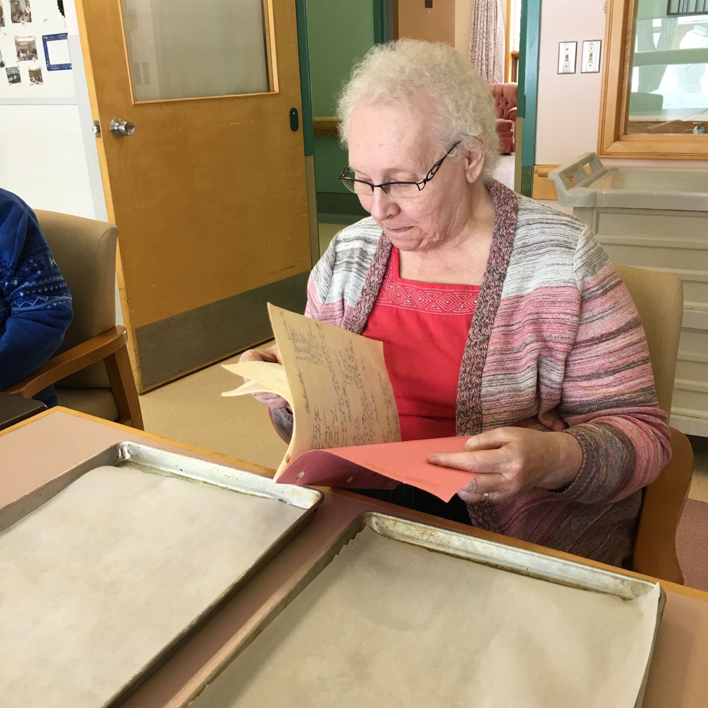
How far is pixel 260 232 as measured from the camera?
11.5ft

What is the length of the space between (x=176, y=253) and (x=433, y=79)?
2.15 m

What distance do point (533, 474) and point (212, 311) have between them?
261cm

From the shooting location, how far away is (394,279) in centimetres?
130

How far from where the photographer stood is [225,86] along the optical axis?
327cm

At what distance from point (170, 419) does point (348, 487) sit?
203 cm

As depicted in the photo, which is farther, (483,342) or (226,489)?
(483,342)

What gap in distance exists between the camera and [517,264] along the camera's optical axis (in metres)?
1.17

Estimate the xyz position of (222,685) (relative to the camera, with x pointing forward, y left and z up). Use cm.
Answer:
(61, 11, -28)

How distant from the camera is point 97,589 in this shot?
2.39ft

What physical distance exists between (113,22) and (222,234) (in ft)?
3.18

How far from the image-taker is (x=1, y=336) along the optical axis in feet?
5.52

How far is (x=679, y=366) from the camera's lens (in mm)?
2195

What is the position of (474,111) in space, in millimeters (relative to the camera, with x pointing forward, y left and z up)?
(1155, -192, 388)

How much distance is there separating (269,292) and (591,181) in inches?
70.2

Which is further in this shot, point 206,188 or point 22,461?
point 206,188

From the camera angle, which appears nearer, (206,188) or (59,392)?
(59,392)

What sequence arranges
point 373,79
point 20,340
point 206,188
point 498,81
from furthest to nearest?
1. point 498,81
2. point 206,188
3. point 20,340
4. point 373,79

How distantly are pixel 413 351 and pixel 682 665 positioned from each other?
2.33ft

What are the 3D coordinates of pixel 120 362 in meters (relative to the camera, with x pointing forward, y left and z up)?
(1.87, 0.61, -0.02)

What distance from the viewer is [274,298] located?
369 cm

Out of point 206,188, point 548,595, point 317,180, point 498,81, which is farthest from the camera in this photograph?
point 498,81

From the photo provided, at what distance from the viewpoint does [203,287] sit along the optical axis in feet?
10.7
